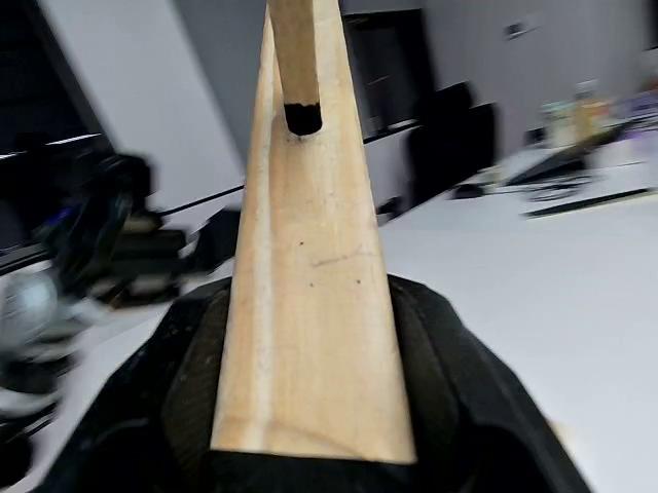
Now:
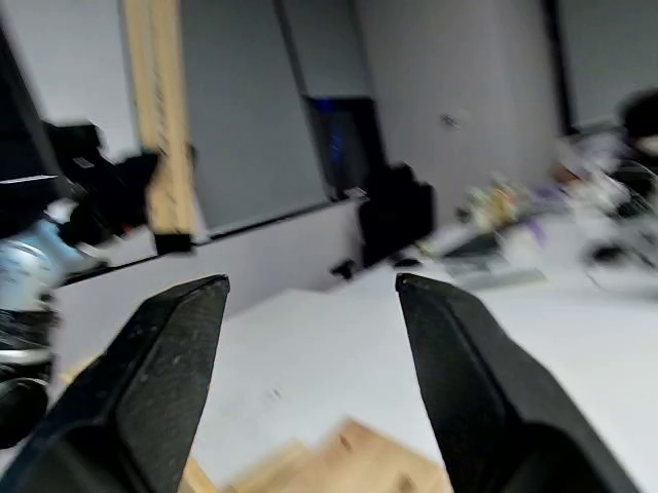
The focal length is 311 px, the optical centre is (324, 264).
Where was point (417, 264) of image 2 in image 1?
[485, 193]
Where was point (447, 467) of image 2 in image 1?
on the gripper
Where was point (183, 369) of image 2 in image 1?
on the gripper
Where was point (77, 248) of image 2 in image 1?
moved
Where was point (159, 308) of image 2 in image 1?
on the gripper
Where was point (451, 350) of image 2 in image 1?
on the gripper
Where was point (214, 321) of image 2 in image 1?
on the gripper
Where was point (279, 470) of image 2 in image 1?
hidden
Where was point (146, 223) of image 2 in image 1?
moved
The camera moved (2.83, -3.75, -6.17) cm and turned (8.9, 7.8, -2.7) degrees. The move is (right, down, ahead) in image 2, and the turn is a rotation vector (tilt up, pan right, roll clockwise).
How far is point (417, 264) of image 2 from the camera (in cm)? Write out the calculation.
In image 1: (485, 193)
Lens distortion: small
With the camera's turn undone = (485, 193) rotated by (-8.9, -7.8, 2.7) degrees = (434, 251)
Parallax in x = 434 - 417 = 17 px
Pixels from centre = 434 - 324 = 110 px
Depth = (focal length * move right - pixels from centre * move ahead) / parallax = (311 * 2.83 - 110 * (-6.17)) / 17 = (880.13 - (-678.7)) / 17 = 1558.83 / 17 = 91.7 cm
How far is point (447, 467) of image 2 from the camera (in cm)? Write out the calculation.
In image 1: it moves with the camera, so can't triangulate
Depth by eye ≈ 7.0 cm
